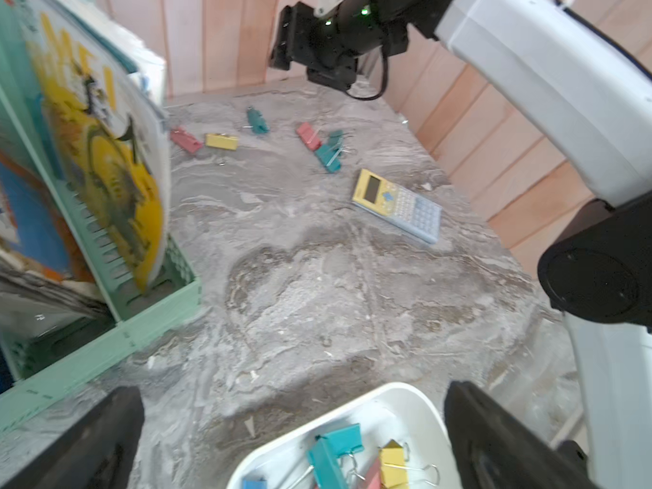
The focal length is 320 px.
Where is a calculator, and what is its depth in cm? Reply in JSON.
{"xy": [389, 200], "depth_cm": 56.8}
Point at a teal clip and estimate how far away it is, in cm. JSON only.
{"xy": [258, 124], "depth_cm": 58.8}
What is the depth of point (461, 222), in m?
0.606
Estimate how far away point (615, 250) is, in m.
0.223
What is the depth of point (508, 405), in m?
0.447
